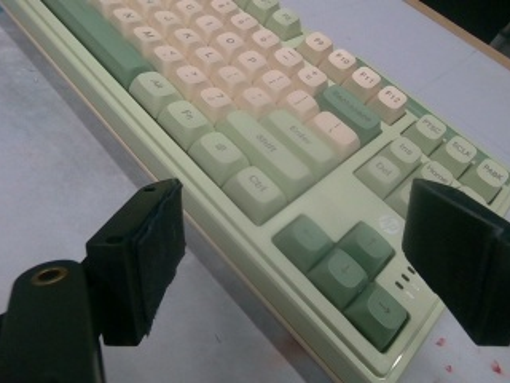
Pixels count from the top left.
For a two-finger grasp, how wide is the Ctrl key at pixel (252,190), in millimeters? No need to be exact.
22mm.
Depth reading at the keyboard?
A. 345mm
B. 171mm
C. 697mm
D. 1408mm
B
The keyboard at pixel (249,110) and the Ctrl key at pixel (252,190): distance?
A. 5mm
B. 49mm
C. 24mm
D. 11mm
B
